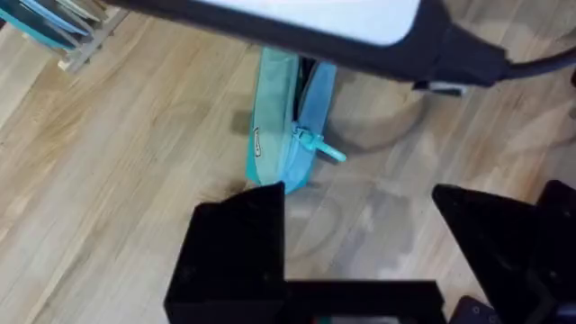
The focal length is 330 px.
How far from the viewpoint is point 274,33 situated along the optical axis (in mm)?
115

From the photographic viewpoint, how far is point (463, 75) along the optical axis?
0.402 feet

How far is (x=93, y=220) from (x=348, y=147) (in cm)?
33.5

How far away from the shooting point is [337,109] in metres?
0.423

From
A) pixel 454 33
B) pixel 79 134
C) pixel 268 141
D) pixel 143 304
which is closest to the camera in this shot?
pixel 454 33

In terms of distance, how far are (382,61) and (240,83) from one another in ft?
1.102

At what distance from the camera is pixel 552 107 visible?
1.364ft

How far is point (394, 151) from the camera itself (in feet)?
1.356

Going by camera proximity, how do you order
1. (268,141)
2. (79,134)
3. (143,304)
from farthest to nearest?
(79,134)
(143,304)
(268,141)

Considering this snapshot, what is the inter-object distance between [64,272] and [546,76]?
2.154 feet

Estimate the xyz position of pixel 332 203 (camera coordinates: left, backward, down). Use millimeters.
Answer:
(-58, -406, 48)

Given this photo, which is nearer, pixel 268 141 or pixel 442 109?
pixel 268 141

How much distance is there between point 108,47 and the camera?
44.5cm

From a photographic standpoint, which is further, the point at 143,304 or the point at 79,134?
the point at 79,134

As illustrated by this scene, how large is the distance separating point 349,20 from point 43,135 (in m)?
0.466

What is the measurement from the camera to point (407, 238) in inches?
15.64

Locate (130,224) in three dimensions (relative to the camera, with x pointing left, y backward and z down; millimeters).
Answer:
(194, -410, 74)

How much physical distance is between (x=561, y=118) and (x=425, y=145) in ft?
0.575

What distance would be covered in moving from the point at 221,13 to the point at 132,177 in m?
0.359

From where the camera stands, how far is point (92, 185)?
16.48 inches

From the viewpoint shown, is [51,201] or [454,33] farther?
[51,201]

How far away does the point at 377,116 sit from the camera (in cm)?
42.0

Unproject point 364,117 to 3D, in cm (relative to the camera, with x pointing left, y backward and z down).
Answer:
(-10.2, -42.1, -6.2)
